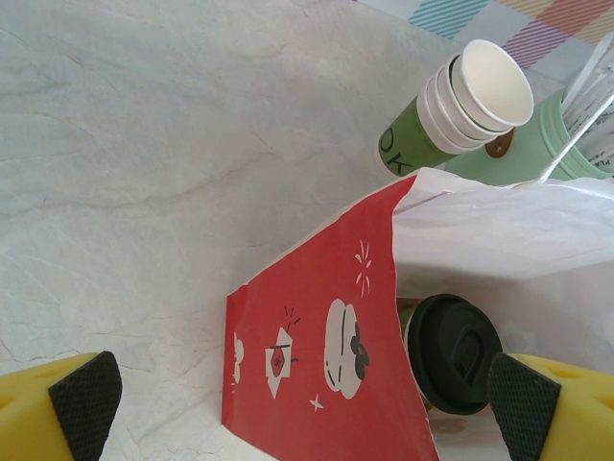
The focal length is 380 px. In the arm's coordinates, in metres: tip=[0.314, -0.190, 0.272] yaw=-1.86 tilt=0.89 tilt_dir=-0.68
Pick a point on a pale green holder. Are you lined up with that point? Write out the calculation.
Pale green holder: pixel (538, 141)
Spot straight below the gripper: (172, 371)
Offset right in the image: about 0.319 m
Offset up in the image: about 0.219 m
Image right, in the arm's axes = (cos(yaw), sin(yaw)) = (cos(-1.86), sin(-1.86)) = (-0.285, -0.958)
Image up, in the arm's axes = (-sin(yaw), cos(yaw)) = (0.958, -0.285)
Move = offset right * image right + offset up * image up = 0.319 * (-0.285, -0.958) + 0.219 * (0.958, -0.285) = (0.119, -0.368) m
Goal = tip + move = (0.314, -0.190) + (0.119, -0.368) = (0.433, -0.558) m
Distance to move = sqrt(0.119^2 + (-0.368)^2) = 0.387 m
Lined up (within 0.02 m)? 0.387 >= 0.02, so no
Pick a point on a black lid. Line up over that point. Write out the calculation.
Black lid: pixel (453, 340)
Spot straight below the gripper: (172, 371)
Offset right in the image: about 0.176 m
Offset up in the image: about 0.020 m
Image right, in the arm's axes = (cos(yaw), sin(yaw)) = (cos(-1.86), sin(-1.86)) = (-0.285, -0.958)
Image up, in the arm's axes = (-sin(yaw), cos(yaw)) = (0.958, -0.285)
Move = offset right * image right + offset up * image up = 0.176 * (-0.285, -0.958) + 0.020 * (0.958, -0.285) = (-0.031, -0.174) m
Goal = tip + move = (0.314, -0.190) + (-0.031, -0.174) = (0.283, -0.364) m
Distance to move = sqrt((-0.031)^2 + (-0.174)^2) = 0.177 m
Lined up to begin with (within 0.02 m)? 0.177 >= 0.02, so no
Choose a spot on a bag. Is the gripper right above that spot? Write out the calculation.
Bag: pixel (434, 232)
Spot straight below the gripper: (172, 371)
Offset right in the image: about 0.119 m
Offset up in the image: about 0.077 m
Image right, in the arm's axes = (cos(yaw), sin(yaw)) = (cos(-1.86), sin(-1.86)) = (-0.285, -0.958)
Image up, in the arm's axes = (-sin(yaw), cos(yaw)) = (0.958, -0.285)
Move = offset right * image right + offset up * image up = 0.119 * (-0.285, -0.958) + 0.077 * (0.958, -0.285) = (0.040, -0.136) m
Goal = tip + move = (0.314, -0.190) + (0.040, -0.136) = (0.354, -0.326) m
Distance to move = sqrt(0.040^2 + (-0.136)^2) = 0.142 m
Lined up (within 0.02 m)? 0.142 >= 0.02, so no
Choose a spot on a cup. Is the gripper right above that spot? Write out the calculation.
Cup: pixel (491, 86)
Spot straight below the gripper: (172, 371)
Offset right in the image: about 0.238 m
Offset up in the image: about 0.246 m
Image right, in the arm's axes = (cos(yaw), sin(yaw)) = (cos(-1.86), sin(-1.86)) = (-0.285, -0.958)
Image up, in the arm's axes = (-sin(yaw), cos(yaw)) = (0.958, -0.285)
Move = offset right * image right + offset up * image up = 0.238 * (-0.285, -0.958) + 0.246 * (0.958, -0.285) = (0.168, -0.298) m
Goal = tip + move = (0.314, -0.190) + (0.168, -0.298) = (0.482, -0.488) m
Distance to move = sqrt(0.168^2 + (-0.298)^2) = 0.342 m
Lined up (within 0.02 m)? 0.342 >= 0.02, so no
